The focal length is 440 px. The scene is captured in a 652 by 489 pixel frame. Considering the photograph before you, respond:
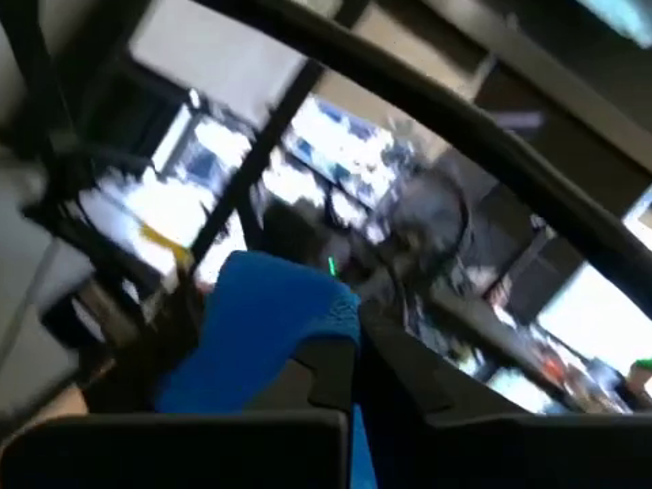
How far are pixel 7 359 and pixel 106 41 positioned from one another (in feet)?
5.876

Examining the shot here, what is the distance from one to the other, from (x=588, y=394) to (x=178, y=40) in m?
2.919

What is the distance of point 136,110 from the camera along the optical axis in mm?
2656

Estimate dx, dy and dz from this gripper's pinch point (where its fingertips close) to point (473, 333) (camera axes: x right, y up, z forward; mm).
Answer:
(347, -196, 953)

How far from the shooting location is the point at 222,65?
2.769 meters

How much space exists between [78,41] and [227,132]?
105.6 cm

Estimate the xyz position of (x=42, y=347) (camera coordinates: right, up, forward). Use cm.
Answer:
(-96.4, -34.9, 145.4)

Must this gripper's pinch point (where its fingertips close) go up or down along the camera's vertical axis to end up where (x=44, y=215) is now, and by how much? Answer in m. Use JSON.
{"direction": "up", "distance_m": 0.067}

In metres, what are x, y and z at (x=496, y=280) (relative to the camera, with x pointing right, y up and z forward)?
(0.591, -0.125, 1.533)

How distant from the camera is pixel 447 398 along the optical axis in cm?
6.2

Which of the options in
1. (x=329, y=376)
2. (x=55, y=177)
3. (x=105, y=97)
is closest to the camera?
(x=329, y=376)

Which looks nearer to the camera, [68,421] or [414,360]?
[68,421]

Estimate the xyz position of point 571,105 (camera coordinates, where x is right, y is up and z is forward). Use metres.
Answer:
(1.852, 1.052, 3.342)

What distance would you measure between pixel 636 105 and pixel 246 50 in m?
2.869

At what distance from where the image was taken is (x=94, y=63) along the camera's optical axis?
2361mm

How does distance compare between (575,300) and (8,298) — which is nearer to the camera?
(8,298)

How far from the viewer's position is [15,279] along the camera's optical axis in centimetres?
165.1

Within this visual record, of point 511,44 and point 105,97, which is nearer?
point 105,97

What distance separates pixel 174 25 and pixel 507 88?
243.2 cm

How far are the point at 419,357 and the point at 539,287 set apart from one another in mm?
3810

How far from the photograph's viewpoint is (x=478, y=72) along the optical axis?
10.807 ft

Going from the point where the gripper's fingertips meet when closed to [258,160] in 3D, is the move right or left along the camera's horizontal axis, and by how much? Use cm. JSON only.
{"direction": "left", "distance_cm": 11.0}

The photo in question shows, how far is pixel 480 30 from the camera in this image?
330.5 centimetres

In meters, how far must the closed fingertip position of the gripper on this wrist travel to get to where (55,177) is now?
0.736

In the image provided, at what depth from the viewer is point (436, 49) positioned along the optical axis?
10.735ft

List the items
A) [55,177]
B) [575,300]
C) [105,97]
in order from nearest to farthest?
1. [55,177]
2. [105,97]
3. [575,300]

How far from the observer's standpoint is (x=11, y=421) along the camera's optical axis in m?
0.396
